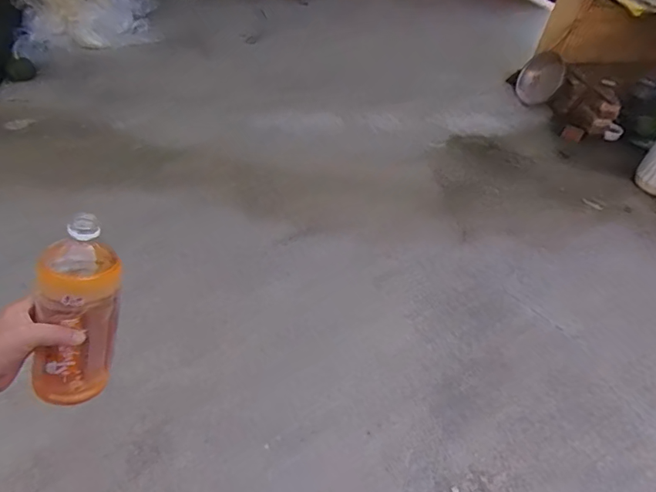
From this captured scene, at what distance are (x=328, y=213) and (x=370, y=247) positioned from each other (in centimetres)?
26.6

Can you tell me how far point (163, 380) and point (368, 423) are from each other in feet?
2.276

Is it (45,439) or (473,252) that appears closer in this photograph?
(45,439)

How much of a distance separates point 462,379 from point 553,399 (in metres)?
0.300

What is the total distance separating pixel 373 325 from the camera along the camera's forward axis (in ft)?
5.581

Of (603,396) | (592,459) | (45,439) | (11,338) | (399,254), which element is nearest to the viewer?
(11,338)

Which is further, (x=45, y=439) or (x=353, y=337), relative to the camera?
(x=353, y=337)

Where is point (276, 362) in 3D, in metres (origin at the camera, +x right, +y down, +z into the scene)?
(-0.183, 0.406, 1.543)

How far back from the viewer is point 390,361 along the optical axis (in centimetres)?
160.1

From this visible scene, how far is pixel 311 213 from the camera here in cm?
208.7

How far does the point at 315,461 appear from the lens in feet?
4.243

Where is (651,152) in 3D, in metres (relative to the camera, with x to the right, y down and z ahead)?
(1.621, -0.473, 2.420)

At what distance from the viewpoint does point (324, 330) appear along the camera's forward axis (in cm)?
166.2

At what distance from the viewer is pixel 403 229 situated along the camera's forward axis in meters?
2.065

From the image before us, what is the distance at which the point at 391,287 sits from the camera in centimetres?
186.0

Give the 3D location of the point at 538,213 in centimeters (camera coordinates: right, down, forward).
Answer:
(103.8, -16.0, 233.5)

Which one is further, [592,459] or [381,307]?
[381,307]

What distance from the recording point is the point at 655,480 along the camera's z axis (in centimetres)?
142.4

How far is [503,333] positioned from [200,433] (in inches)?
45.69

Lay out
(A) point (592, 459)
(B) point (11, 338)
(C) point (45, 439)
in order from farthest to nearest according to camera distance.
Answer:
(A) point (592, 459) > (C) point (45, 439) > (B) point (11, 338)

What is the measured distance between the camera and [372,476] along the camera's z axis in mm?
1296

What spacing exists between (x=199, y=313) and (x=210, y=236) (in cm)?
38.4

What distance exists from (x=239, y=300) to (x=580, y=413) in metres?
1.230
